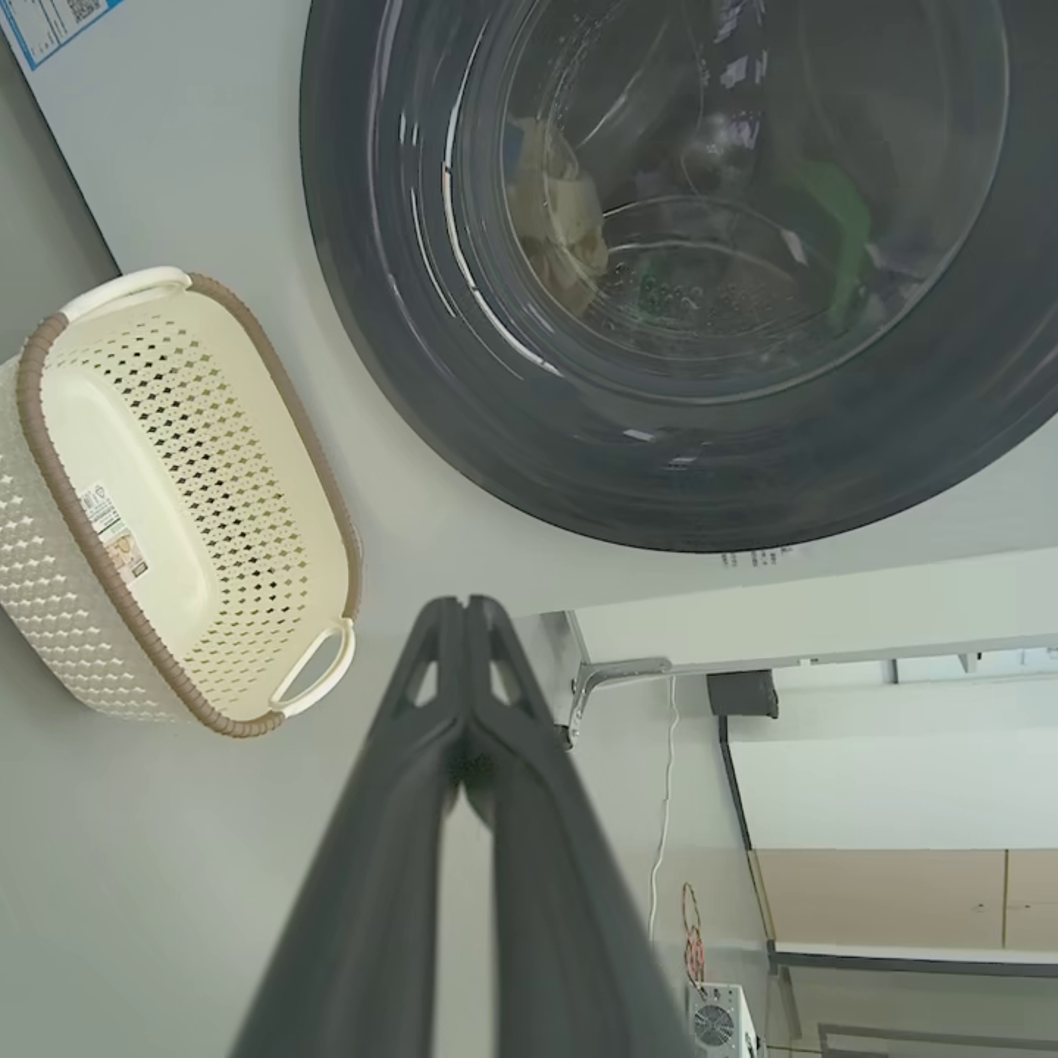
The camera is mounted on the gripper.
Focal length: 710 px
narrower than 100 mm, the basket?
[A] No
[B] Yes
Answer:
[A] No
